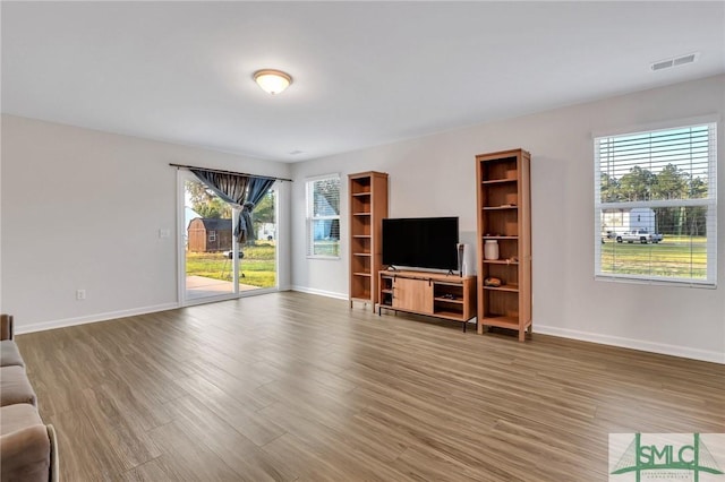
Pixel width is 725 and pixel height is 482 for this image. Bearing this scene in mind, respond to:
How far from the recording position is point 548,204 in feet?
13.4

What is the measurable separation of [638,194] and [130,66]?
195 inches

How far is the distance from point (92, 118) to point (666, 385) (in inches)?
256

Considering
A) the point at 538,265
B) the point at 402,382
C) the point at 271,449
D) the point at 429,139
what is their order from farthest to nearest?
the point at 429,139 > the point at 538,265 > the point at 402,382 > the point at 271,449

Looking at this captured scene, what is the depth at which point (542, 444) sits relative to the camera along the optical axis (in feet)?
6.64

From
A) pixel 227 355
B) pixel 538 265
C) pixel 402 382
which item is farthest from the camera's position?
pixel 538 265

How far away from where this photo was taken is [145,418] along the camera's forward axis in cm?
233

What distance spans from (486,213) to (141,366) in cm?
410

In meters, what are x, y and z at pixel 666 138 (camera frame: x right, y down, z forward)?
(3.00, -1.01, 3.44)

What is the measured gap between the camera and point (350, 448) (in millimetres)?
2008

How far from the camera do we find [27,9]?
221 cm

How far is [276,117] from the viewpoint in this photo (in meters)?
4.34

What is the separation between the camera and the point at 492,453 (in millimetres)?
1955

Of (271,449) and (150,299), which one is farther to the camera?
(150,299)

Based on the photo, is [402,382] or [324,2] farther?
[402,382]

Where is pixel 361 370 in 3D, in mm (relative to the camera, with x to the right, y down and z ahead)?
(-5, 1149, 3096)

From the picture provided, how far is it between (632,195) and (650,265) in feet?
2.42

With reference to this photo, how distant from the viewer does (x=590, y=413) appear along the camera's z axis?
2354 millimetres

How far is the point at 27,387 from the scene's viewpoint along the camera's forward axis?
6.05ft

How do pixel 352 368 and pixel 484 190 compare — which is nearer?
pixel 352 368

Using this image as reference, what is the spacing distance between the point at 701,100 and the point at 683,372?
2503 millimetres

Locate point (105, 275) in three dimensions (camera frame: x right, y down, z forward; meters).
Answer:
(-3.60, 0.48, 4.90)

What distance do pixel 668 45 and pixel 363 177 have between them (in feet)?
12.1
